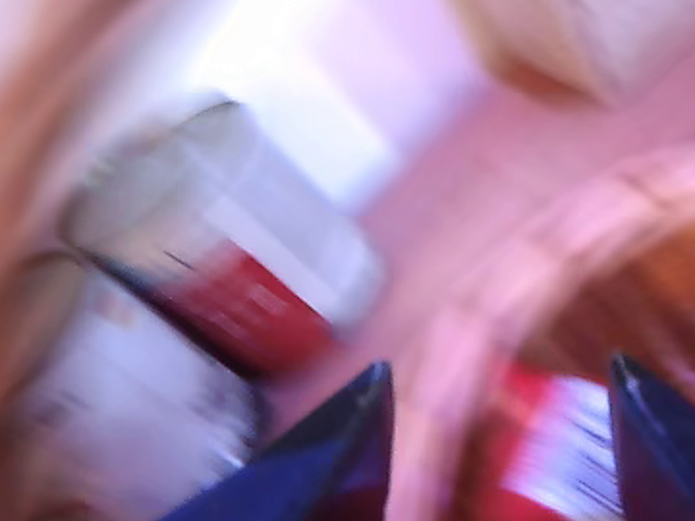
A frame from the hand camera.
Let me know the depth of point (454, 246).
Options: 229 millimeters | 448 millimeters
448 millimeters
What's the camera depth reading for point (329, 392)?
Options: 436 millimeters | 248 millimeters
436 millimeters
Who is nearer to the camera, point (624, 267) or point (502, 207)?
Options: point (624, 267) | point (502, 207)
point (624, 267)
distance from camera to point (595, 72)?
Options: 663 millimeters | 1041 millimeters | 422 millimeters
422 millimeters
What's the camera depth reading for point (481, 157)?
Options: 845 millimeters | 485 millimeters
485 millimeters
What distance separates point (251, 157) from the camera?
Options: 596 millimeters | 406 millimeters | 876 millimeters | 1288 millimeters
406 millimeters
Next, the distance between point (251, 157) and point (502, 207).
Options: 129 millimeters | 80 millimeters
129 millimeters
